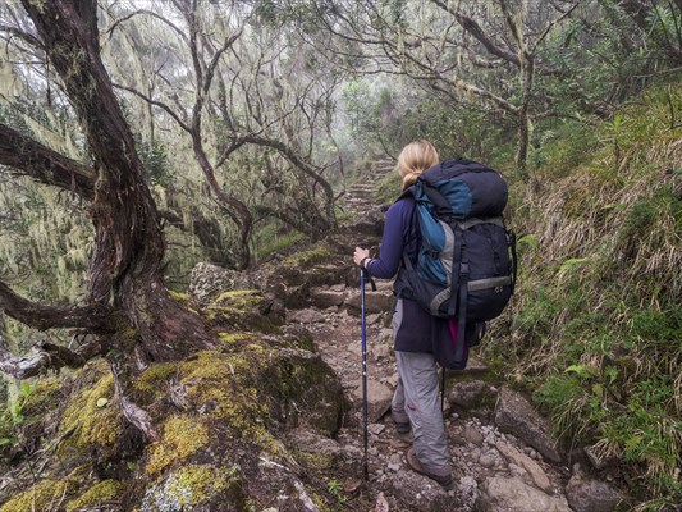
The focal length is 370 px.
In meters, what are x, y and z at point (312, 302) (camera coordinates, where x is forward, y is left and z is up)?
(6.80, 0.53, -0.87)

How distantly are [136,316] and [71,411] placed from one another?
37.2 inches

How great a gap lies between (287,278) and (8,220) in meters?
4.94

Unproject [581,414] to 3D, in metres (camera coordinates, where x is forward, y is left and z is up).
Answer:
(3.08, -1.99, -1.31)

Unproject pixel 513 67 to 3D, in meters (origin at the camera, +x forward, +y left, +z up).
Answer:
(8.95, -4.18, 4.57)

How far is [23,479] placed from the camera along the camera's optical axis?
7.46ft

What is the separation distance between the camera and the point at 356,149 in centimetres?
2208

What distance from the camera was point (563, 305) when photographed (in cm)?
385

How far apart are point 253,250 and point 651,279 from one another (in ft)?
27.2

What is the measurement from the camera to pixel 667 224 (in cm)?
344

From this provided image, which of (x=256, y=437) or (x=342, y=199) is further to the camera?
(x=342, y=199)

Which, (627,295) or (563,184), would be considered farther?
(563,184)

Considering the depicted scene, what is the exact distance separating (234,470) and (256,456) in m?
0.15

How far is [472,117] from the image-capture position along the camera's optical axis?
27.4ft

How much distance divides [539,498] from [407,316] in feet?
5.21

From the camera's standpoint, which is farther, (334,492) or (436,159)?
(436,159)

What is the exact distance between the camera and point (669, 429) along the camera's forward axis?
263 centimetres

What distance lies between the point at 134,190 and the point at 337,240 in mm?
6775

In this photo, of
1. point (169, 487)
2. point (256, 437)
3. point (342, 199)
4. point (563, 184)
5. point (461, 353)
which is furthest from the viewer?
point (342, 199)

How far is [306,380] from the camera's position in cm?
327

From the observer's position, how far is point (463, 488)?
2759 millimetres

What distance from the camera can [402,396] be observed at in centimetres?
341

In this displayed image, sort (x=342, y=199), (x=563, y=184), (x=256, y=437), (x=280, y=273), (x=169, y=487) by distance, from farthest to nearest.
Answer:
(x=342, y=199) > (x=280, y=273) > (x=563, y=184) > (x=256, y=437) > (x=169, y=487)
